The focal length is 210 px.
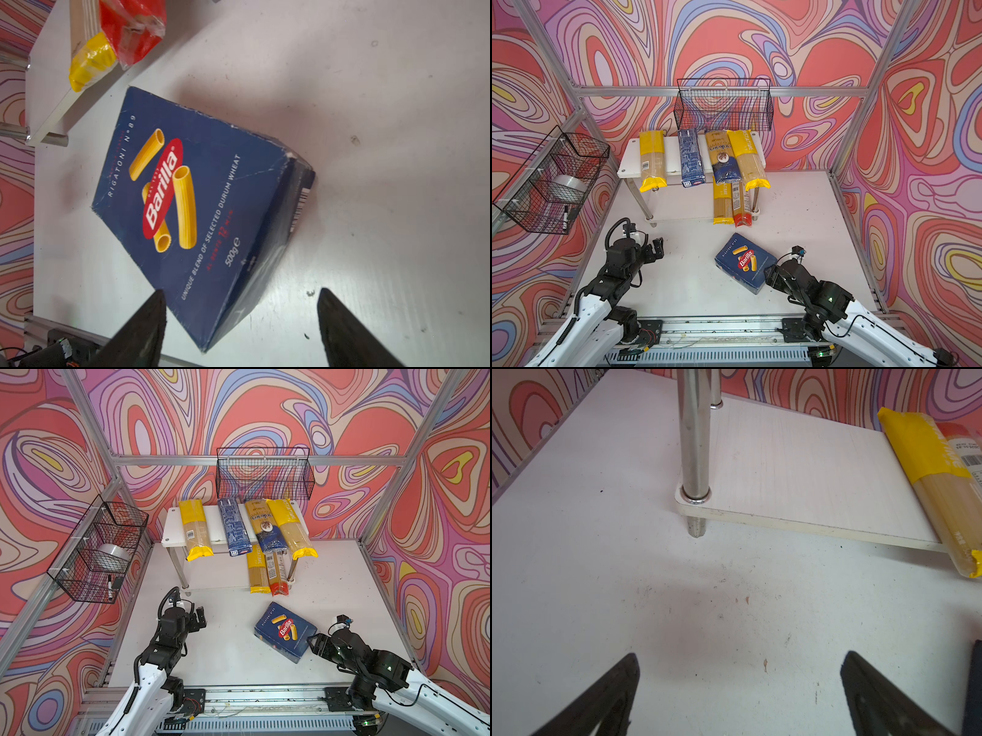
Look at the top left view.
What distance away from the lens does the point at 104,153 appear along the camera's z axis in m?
0.37

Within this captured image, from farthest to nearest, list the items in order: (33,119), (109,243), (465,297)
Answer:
(33,119) → (109,243) → (465,297)

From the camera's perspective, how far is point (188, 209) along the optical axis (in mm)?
155

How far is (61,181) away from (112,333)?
34.6 centimetres

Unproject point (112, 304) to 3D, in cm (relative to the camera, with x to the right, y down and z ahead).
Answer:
(-21.5, 18.5, 32.7)

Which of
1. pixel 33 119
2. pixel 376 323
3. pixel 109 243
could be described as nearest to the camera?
pixel 376 323

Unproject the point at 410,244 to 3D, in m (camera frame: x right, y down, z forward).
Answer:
(0.112, 0.039, 0.143)

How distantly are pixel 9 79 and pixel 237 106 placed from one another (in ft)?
2.82

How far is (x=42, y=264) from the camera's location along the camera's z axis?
0.50 meters

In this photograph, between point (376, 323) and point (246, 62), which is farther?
point (246, 62)

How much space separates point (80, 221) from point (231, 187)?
426 mm

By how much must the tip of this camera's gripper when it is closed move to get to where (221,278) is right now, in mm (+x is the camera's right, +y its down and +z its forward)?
(-12, 8, 39)

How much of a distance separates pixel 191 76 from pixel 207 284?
0.23 m

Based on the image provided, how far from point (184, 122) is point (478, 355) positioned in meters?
0.23

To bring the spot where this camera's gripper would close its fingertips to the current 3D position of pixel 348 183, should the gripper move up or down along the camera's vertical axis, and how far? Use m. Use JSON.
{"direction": "up", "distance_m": 0.050}

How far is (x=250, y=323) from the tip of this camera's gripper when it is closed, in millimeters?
131

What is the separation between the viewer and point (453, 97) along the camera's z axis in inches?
5.37

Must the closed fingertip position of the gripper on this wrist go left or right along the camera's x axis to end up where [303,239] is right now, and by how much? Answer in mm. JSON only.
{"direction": "right", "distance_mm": 54}

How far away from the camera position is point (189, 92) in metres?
0.26

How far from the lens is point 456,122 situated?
0.14m

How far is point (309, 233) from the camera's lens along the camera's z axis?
6.99 inches

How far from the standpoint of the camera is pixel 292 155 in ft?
0.38

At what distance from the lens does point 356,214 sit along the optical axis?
0.16 meters

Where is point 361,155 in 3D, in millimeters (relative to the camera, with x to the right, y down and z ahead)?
(89, -20, 161)

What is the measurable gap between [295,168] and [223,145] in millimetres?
50

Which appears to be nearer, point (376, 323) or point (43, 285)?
point (376, 323)

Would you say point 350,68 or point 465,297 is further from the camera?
point 350,68
